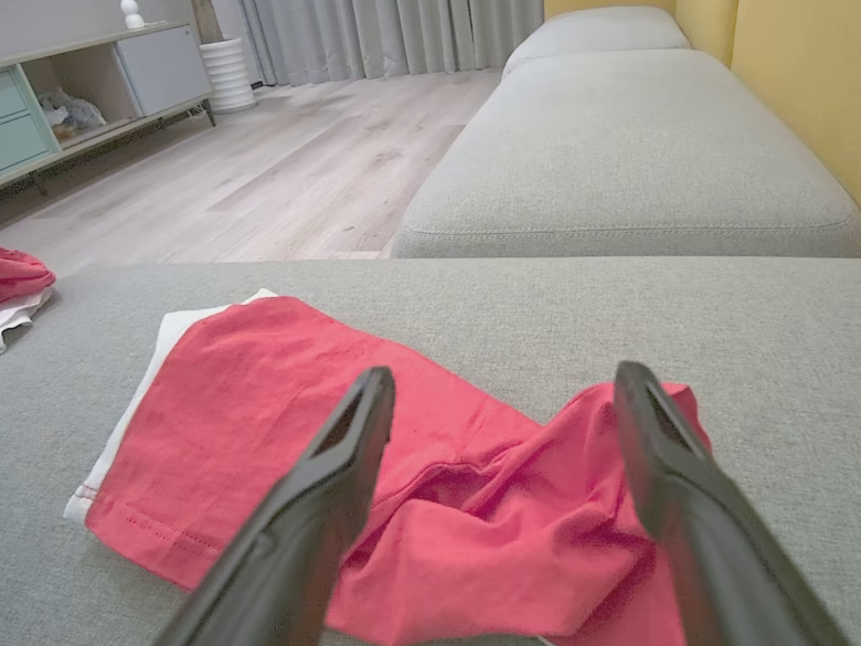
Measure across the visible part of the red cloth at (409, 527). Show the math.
Physical span ≈ 12.2 cm
Opposite edges: (378, 644), (451, 374)
Apparent span = sqrt((451 - 378)^2 + (644 - 374)^2) = 280 px
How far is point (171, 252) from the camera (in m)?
1.54
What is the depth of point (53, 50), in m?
2.02
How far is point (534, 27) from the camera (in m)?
3.37
